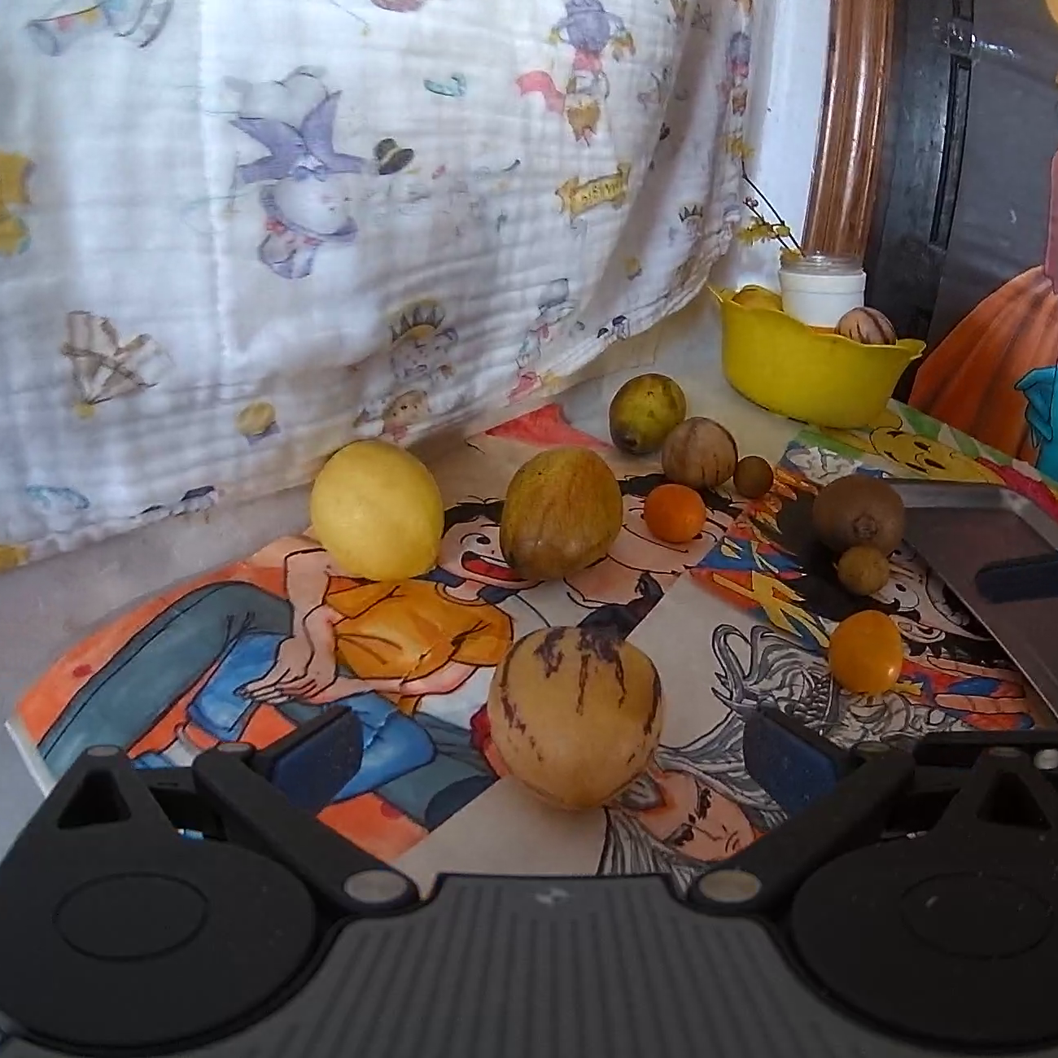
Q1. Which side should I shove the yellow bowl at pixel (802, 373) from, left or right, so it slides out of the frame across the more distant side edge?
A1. right

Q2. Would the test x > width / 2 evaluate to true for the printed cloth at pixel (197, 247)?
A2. no

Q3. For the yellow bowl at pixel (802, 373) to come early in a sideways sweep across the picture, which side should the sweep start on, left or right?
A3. right

